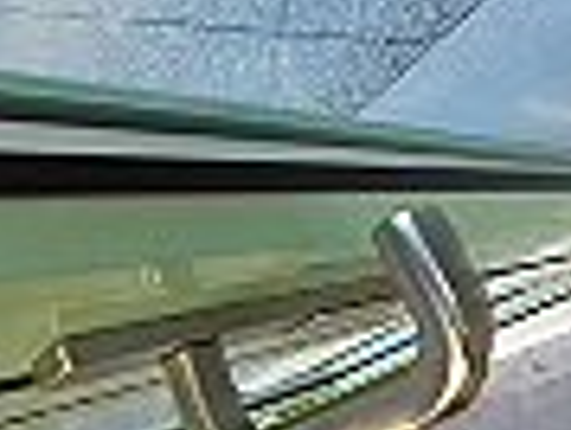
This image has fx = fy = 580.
nearer the camera? the door handle at pixel (445, 317) or pixel (253, 73)
The door handle at pixel (445, 317)
Is pixel (304, 118) more in the foreground than pixel (349, 48)?
Yes
What's the depth of pixel (195, 144) in this frame? Round it.
Approx. 19 centimetres
Straight-line distance, the door handle at pixel (445, 317) to pixel (253, 73)? Round it.
Approx. 132 centimetres
What's the range from the camera to pixel (356, 285)? Round it.
Approx. 28 centimetres
